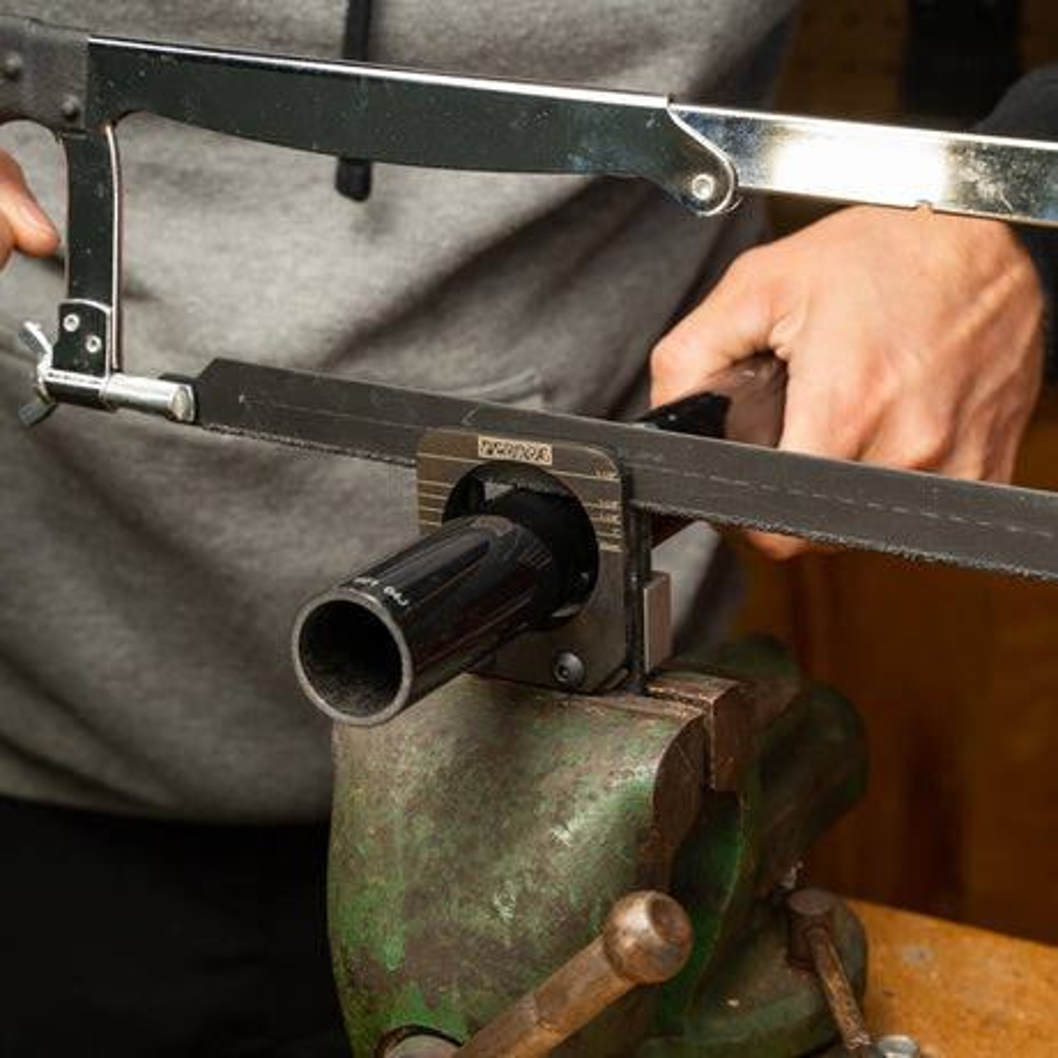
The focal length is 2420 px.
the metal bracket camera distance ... 523 mm
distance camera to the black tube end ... 488 mm
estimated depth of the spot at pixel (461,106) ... 533 mm
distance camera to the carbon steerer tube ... 481 mm
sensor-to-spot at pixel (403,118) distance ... 538 mm
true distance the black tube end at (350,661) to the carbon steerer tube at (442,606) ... 23 mm
